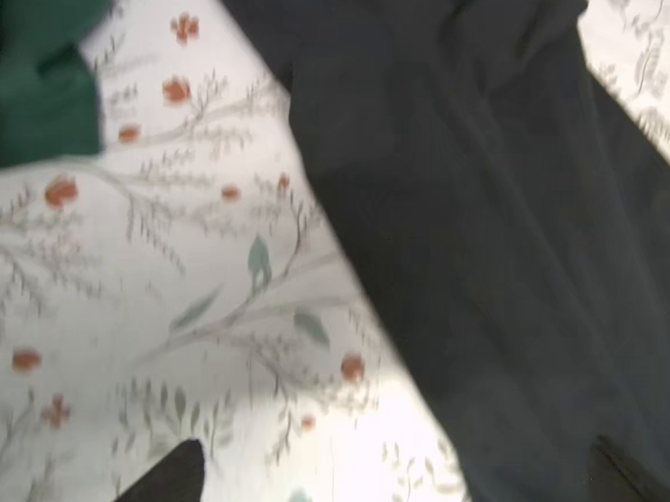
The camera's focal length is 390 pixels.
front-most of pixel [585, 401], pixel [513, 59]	pixel [585, 401]
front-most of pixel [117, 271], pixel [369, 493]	pixel [369, 493]
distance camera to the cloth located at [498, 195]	20.8 cm
